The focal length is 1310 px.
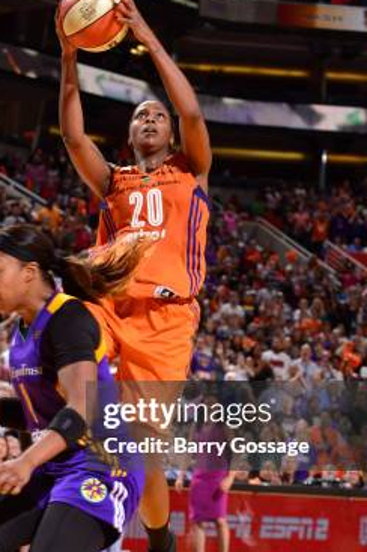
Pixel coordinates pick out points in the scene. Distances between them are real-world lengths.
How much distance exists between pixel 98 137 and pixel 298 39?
7518 mm

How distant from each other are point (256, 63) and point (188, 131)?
37930 mm

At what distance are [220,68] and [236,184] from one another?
5.69 meters

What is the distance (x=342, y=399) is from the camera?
1577cm

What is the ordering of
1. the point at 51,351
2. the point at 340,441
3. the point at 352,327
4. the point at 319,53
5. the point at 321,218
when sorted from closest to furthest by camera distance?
the point at 51,351
the point at 340,441
the point at 352,327
the point at 321,218
the point at 319,53

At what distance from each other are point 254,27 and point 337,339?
57.8 ft

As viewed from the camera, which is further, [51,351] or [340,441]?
[340,441]

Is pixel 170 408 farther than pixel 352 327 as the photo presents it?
No

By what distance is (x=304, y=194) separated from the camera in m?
37.1

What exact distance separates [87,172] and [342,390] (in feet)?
34.4

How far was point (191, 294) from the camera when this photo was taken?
22.0 feet

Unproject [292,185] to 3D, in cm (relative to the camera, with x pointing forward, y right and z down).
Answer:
(3982, 331, -274)

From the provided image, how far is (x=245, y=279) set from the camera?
92.7 ft

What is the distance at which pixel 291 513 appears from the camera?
53.3 ft

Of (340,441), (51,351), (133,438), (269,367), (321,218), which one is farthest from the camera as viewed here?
(321,218)

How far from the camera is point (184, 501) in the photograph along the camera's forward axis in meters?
15.4

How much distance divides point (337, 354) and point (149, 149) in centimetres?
1705

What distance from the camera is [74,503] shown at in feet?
16.3

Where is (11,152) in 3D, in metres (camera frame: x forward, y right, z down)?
(33.87, -4.47, -3.20)

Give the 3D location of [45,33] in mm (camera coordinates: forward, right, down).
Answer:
(37812, -3988, -7018)

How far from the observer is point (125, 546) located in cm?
1498

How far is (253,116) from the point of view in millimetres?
40227

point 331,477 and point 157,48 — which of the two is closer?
point 157,48
